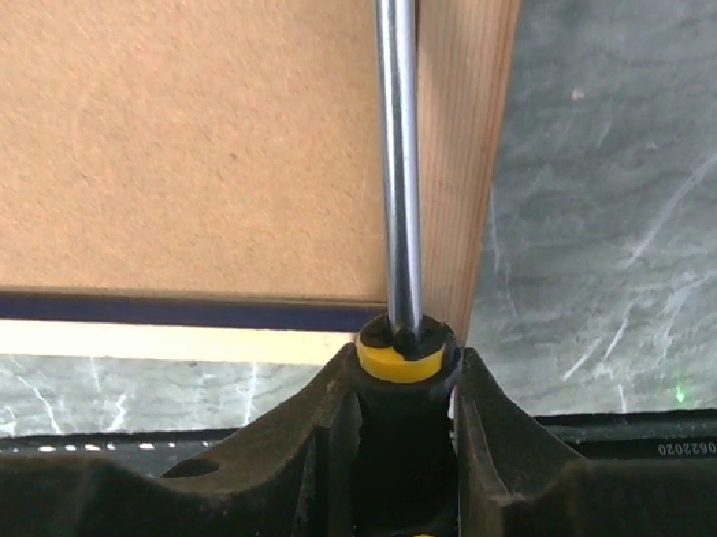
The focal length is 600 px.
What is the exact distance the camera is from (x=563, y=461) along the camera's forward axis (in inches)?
2.97

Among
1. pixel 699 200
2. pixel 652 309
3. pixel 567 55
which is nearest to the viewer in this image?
pixel 567 55

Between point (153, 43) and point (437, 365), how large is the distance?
81mm

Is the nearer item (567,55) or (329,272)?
(567,55)

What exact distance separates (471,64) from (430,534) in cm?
9.0

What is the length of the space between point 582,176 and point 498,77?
0.118 ft

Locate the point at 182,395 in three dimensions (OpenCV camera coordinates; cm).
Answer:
(-6.0, 4.5, 21.5)

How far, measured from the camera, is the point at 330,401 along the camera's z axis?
0.104 meters

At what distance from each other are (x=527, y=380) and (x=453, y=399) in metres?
0.085

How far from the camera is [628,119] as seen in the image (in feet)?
0.388

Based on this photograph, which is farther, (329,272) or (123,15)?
(329,272)

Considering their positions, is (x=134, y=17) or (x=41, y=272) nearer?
(x=134, y=17)

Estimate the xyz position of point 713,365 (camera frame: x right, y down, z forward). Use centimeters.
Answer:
(11.4, 3.1, 17.7)

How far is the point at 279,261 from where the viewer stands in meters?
0.159

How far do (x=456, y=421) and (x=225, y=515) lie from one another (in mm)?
73

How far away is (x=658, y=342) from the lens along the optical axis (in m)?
0.171

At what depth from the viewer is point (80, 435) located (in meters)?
0.244

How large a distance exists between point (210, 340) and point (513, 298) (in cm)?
9.0

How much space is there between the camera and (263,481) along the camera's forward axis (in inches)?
2.50

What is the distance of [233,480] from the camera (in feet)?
0.223

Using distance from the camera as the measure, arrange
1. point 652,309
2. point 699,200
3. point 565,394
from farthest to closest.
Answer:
point 565,394
point 652,309
point 699,200

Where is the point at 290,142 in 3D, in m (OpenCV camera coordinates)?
(-0.014, -0.027, 0.132)

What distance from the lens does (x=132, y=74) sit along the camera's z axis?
12.3cm
